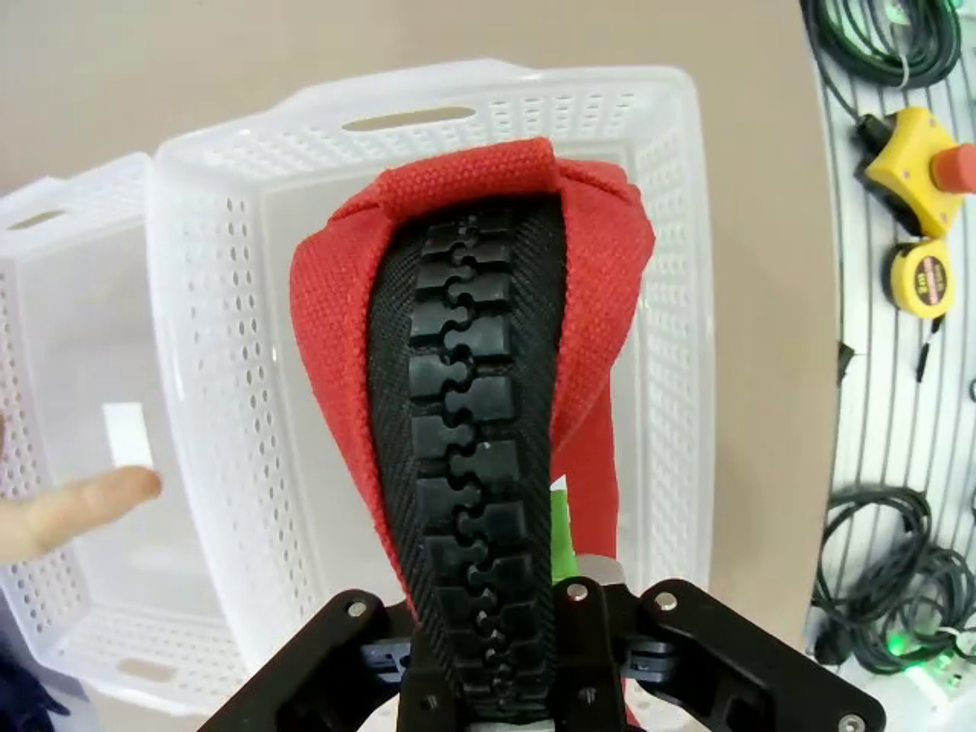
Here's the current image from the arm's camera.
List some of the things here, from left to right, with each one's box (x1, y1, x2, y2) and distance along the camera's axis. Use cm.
1. white plastic basket: [0, 154, 244, 714], 31.7 cm
2. white plastic basket: [149, 61, 714, 669], 27.4 cm
3. black cable: [813, 486, 976, 676], 40.4 cm
4. yellow tape measure: [889, 239, 955, 320], 32.9 cm

